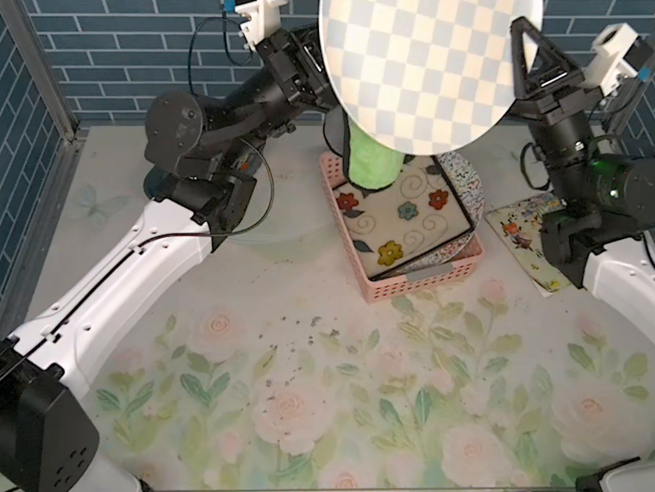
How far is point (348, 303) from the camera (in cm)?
97.2
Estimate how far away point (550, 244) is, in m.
0.615
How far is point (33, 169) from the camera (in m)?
1.143
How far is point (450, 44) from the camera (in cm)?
54.6
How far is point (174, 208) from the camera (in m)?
0.535
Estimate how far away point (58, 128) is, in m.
1.240
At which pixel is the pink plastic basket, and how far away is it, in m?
(450, 262), 0.941 m
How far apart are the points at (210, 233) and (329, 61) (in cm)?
19.6
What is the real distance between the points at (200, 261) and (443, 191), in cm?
56.6
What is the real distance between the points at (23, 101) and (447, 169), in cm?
81.1
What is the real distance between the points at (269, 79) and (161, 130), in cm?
10.9
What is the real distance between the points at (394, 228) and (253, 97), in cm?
55.4
